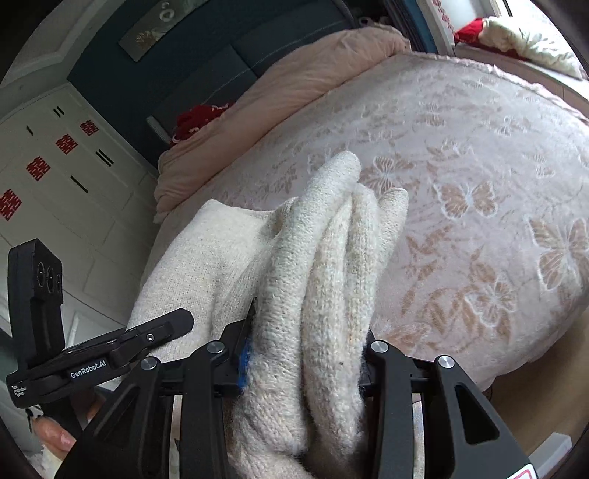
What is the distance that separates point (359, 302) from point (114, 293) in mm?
1707

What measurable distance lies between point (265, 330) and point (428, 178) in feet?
1.307

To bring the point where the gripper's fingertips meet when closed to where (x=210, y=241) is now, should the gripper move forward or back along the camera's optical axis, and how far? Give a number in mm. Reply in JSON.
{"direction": "forward", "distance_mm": 70}

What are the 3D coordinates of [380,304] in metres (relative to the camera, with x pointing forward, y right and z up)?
(0.281, 0.111, -0.075)

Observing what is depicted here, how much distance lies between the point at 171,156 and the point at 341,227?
157.1 centimetres

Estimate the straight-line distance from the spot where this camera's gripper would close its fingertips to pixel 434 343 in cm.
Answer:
19.2

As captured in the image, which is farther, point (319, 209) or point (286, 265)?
point (319, 209)

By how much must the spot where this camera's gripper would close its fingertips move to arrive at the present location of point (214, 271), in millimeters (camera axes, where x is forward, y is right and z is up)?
(48, -67, 18)

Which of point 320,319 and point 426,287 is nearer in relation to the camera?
point 320,319

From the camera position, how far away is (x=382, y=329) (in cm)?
25.9

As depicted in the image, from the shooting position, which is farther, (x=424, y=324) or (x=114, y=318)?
(x=114, y=318)

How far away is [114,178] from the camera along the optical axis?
149.4cm

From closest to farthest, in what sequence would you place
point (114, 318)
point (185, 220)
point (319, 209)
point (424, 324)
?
point (319, 209), point (424, 324), point (185, 220), point (114, 318)

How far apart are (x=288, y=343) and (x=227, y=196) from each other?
2.526 ft

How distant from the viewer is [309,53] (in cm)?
100.2

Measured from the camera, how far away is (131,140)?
173.6cm

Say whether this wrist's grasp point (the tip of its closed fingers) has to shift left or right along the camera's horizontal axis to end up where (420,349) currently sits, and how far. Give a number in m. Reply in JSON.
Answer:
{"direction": "right", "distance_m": 0.143}

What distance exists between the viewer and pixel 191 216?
2.924ft

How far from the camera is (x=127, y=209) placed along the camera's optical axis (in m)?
1.549

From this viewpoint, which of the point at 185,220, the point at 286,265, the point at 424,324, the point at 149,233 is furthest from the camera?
the point at 149,233

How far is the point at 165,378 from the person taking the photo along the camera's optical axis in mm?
64

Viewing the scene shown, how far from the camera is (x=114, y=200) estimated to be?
1.443 meters

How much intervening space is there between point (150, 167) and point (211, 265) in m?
2.483

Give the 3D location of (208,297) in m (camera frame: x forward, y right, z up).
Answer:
(0.167, -0.068, -0.039)

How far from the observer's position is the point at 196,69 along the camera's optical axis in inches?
53.36

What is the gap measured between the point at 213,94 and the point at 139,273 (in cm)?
156.1

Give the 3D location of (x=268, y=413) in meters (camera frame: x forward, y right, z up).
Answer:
(0.064, -0.010, -0.057)
